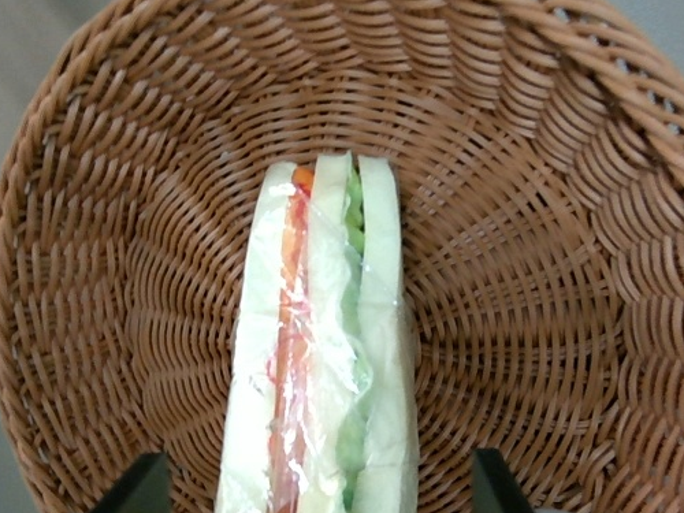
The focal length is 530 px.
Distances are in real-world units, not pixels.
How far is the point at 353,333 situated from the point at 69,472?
6.65 inches

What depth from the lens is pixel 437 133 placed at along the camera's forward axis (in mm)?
208

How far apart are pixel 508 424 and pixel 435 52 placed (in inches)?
5.84

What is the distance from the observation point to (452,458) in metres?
0.23

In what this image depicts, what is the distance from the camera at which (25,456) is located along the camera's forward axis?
0.23 m

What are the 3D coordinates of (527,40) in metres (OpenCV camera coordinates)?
(0.056, -0.065, 0.159)

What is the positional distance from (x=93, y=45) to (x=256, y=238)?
0.09 m

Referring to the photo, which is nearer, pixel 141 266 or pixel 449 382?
pixel 449 382

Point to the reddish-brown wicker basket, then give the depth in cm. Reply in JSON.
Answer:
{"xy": [557, 271], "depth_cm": 19.7}

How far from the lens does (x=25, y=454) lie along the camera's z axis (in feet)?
0.76

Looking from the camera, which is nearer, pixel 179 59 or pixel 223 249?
pixel 179 59

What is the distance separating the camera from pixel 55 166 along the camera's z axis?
22.1cm

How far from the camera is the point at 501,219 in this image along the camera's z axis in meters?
0.21

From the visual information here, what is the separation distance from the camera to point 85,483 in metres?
0.24

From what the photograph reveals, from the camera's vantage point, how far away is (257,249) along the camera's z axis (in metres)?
0.18

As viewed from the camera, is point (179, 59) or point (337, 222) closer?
point (337, 222)

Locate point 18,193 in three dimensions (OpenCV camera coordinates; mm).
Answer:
(-130, -25, 217)

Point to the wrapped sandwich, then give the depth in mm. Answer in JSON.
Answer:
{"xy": [319, 393], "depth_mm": 158}

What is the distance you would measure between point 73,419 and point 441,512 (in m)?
0.17
